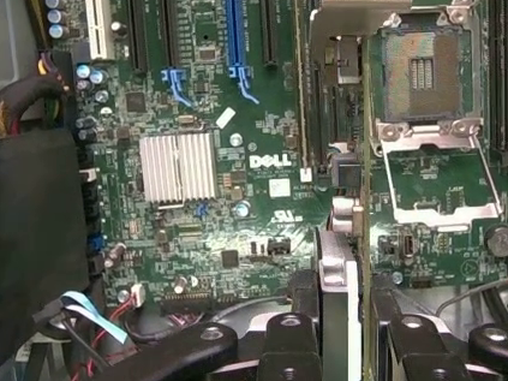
greater camera distance (the gpu at pixel 338,287, the CPU socket at pixel 424,76): CPU socket
depth reading for the green motherboard at pixel 245,161 (millimetres): 306
breadth of the CPU socket at pixel 424,76 (millimetres): 49
the gpu at pixel 338,287 ↔ the CPU socket at pixel 424,76 distance (millimetres): 202
